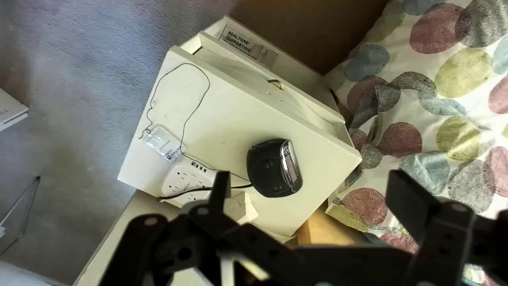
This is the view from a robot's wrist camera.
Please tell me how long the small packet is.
Around 3.1 in.
